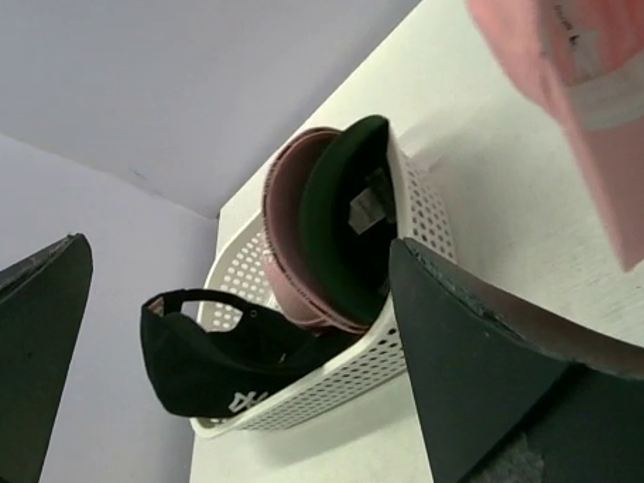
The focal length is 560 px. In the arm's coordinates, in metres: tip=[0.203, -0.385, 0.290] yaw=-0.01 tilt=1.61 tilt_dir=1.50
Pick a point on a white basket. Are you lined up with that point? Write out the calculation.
White basket: at (372, 362)
Spot straight below the gripper: right of the picture
Offset right in the picture: about -0.191 m
Offset up in the picture: about 0.105 m
Picture right, in the arm's axes = (cos(yaw), sin(yaw)) = (cos(-0.01), sin(-0.01)) = (1.000, -0.010)
Picture up, in the arm's axes = (-sin(yaw), cos(yaw)) = (0.010, 1.000)
Move = offset right * picture right + offset up * picture up = -0.191 * (1.000, -0.010) + 0.105 * (0.010, 1.000) = (-0.190, 0.107) m
Goal = tip + move = (0.203, -0.385) + (-0.190, 0.107) = (0.013, -0.278) m
Length of the move = sqrt((-0.190)^2 + 0.107^2) = 0.218 m
Lined up (within 0.02 m)? 0.218 >= 0.02, so no
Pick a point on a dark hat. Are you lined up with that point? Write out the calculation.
Dark hat: at (215, 373)
Spot straight below the gripper: right of the picture
Offset right in the picture: about -0.303 m
Offset up in the picture: about 0.117 m
Picture right, in the arm's axes = (cos(yaw), sin(yaw)) = (cos(-0.01), sin(-0.01)) = (1.000, -0.010)
Picture up, in the arm's axes = (-sin(yaw), cos(yaw)) = (0.010, 1.000)
Move = offset right * picture right + offset up * picture up = -0.303 * (1.000, -0.010) + 0.117 * (0.010, 1.000) = (-0.302, 0.120) m
Goal = tip + move = (0.203, -0.385) + (-0.302, 0.120) = (-0.099, -0.265) m
Length of the move = sqrt((-0.302)^2 + 0.120^2) = 0.325 m
Lined up (within 0.02 m)? 0.325 >= 0.02, so no
